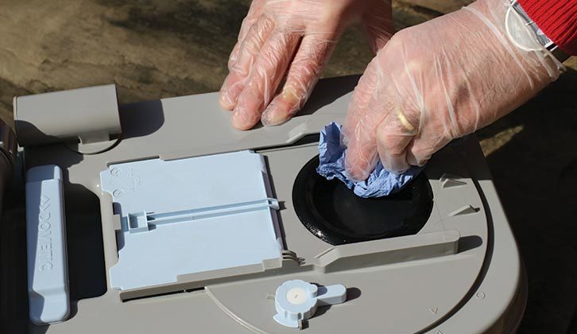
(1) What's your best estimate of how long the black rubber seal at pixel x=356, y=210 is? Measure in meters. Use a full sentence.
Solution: Measured end to end, the black rubber seal at pixel x=356, y=210 is approximately 0.123 m.
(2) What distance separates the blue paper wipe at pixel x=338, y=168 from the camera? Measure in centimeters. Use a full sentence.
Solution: From where the picture was taken, the blue paper wipe at pixel x=338, y=168 is about 108.2 cm away.
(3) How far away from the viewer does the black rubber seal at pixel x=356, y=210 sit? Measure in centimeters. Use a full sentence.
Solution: From the viewpoint of this photo, the black rubber seal at pixel x=356, y=210 is 107.1 cm away.
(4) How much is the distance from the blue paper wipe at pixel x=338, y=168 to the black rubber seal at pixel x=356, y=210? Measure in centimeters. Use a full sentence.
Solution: The segment joining the blue paper wipe at pixel x=338, y=168 and the black rubber seal at pixel x=356, y=210 has a length of 4.2 cm.
